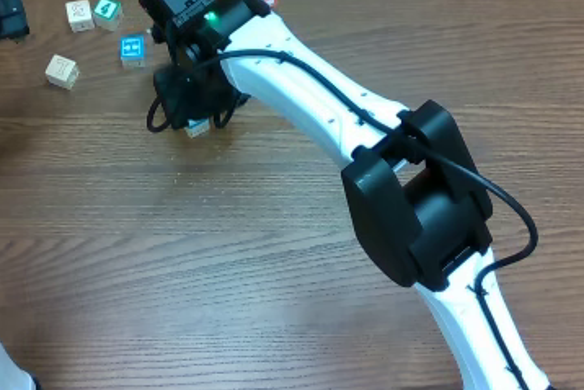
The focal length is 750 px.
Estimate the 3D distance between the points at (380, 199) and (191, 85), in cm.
32.1
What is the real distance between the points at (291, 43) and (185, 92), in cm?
22.2
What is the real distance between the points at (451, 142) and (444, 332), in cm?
19.6
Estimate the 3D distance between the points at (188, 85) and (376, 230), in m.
0.319
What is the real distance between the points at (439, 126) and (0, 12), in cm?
39.6
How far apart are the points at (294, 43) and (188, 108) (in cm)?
23.2
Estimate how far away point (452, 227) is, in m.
0.564
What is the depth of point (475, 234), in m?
0.575
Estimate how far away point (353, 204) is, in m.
0.556
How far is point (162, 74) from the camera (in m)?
0.833
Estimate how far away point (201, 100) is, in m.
0.813
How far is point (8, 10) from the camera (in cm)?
67.2
